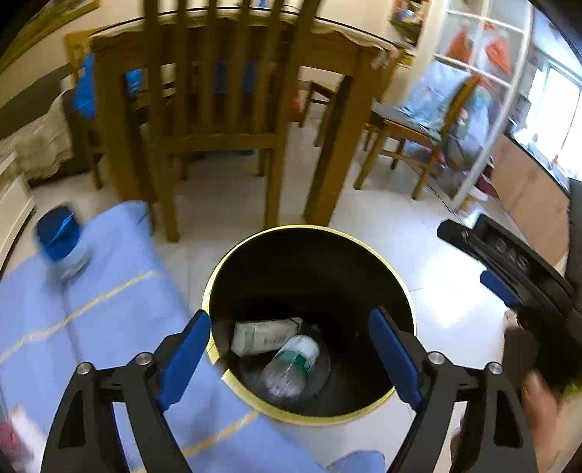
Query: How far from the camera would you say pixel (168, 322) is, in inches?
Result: ~6.5in
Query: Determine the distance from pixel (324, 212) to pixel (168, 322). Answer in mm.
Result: ~788mm
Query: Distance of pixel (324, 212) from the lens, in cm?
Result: ~89.8cm
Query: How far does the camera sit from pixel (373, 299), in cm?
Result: ~31.3cm
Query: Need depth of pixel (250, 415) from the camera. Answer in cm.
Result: ~12.7cm
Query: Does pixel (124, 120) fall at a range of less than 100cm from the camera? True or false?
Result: true
